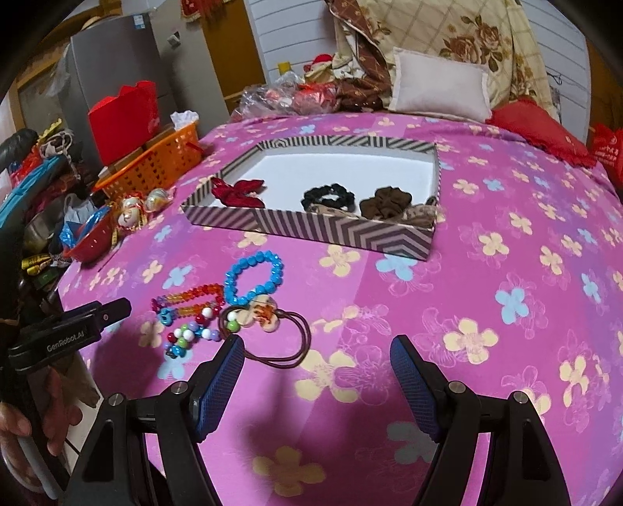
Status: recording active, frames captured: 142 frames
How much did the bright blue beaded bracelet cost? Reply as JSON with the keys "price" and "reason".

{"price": null, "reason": "The photo does not show what the bracelet cost."}

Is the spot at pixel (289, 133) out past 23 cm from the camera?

yes

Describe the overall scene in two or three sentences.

A bed covered with a pink and purple floral sheet holds a shallow striped box with hair accessories inside, and several beaded bracelets lie beside it. Black gripper jaws reach in from the bottom of the view. Around the bed are a white pillow, an orange basket and assorted household clutter.

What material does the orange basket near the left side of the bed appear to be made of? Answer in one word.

Plastic

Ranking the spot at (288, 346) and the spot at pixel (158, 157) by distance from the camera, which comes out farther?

the spot at pixel (158, 157)

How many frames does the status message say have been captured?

142 frames

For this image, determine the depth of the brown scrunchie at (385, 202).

approximately 21.0 cm

